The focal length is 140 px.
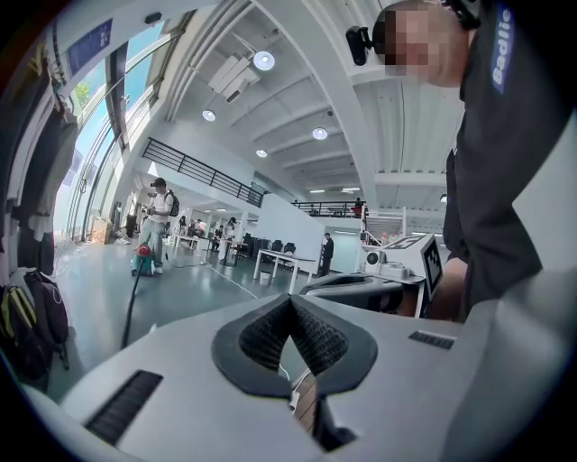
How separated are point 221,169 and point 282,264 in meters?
5.344

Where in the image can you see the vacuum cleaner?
(142,262)

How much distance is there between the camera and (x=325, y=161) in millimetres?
7180

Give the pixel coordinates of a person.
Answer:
[159,217]

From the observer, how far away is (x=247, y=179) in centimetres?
713.5

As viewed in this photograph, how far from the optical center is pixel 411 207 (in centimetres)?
309.9

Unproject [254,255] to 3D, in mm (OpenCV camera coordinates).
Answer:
(-1531, 1305, 6102)

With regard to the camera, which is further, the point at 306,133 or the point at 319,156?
the point at 319,156

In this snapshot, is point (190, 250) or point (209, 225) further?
point (209, 225)

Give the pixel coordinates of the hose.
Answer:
[131,303]

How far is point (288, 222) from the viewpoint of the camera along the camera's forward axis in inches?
247.88

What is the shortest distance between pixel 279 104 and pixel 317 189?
21.546ft

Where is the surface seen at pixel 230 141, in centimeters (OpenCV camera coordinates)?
(-290.6, -438.5, 589.3)

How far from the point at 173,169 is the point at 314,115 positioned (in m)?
6.053

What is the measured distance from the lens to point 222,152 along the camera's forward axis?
5738 millimetres

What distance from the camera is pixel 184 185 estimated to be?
14.801 feet

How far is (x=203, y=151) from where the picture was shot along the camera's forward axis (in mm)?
5015

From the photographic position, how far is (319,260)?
513.3 cm

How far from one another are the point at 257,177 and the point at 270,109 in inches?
161.83
